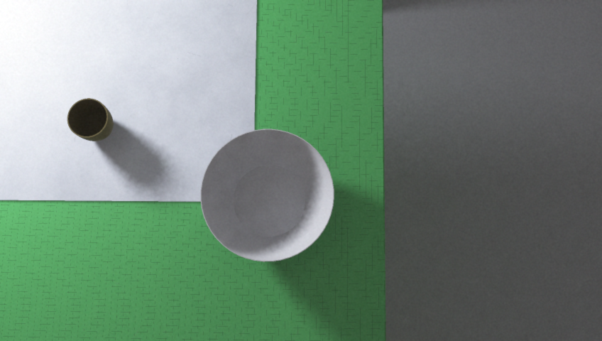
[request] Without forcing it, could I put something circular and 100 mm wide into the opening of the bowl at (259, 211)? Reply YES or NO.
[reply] YES
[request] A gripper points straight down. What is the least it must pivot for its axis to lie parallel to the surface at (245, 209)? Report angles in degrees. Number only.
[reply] 90
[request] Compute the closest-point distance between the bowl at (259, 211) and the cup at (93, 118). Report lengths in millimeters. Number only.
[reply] 152
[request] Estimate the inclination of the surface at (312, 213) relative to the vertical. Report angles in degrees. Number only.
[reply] 40
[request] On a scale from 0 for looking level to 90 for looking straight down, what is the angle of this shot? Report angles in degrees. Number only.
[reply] 80
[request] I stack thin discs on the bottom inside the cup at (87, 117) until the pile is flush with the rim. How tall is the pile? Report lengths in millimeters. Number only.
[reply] 46
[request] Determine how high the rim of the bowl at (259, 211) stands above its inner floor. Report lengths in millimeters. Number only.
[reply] 66
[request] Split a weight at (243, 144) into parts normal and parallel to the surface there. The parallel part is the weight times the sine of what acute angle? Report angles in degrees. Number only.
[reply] 67
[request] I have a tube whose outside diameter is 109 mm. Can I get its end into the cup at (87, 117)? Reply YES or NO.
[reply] NO
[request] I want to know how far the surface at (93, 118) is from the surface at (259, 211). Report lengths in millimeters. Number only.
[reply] 270
